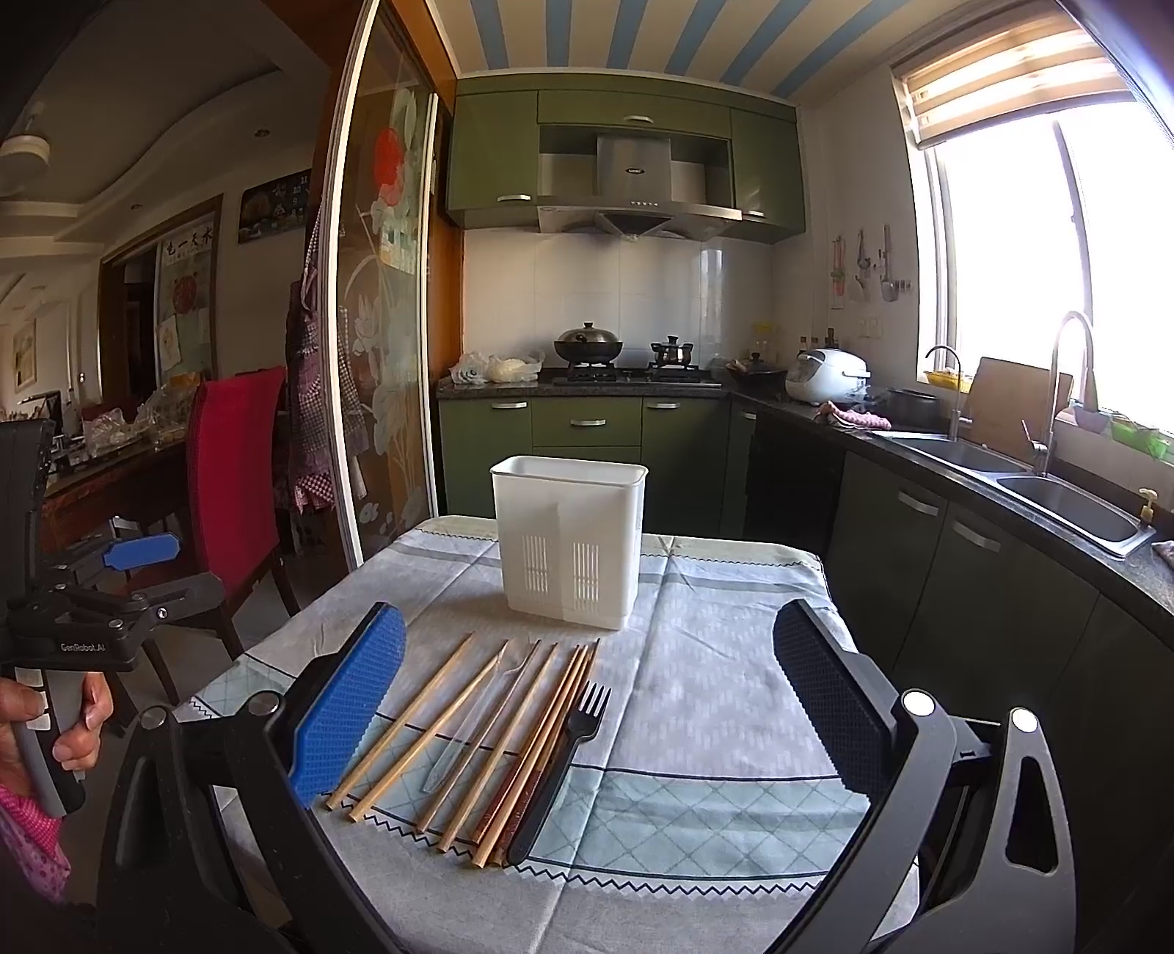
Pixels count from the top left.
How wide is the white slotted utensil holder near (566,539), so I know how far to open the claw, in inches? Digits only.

5.6

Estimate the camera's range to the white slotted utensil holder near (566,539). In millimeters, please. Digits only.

418

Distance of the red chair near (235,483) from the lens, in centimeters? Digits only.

93.9

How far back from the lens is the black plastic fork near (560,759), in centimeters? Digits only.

27.7

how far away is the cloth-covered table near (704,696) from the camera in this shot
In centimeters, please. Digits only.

34.3

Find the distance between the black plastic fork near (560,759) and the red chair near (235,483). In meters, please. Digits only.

1.140

